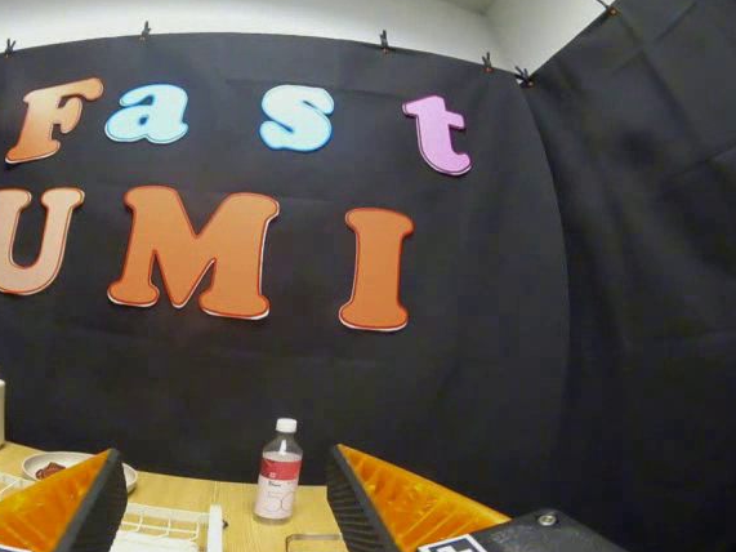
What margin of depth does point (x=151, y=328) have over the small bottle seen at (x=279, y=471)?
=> Taking the small bottle seen at (x=279, y=471) as the reference, point (x=151, y=328) is farther away by 24.4 cm.
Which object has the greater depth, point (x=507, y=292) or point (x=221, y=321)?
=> Comparing point (x=221, y=321) and point (x=507, y=292), the more distant object is point (x=507, y=292).
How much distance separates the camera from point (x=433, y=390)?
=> The camera is separated from point (x=433, y=390) by 87.8 cm.
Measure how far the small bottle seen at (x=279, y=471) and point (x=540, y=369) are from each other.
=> Between the small bottle seen at (x=279, y=471) and point (x=540, y=369), the distance is 71.0 cm.
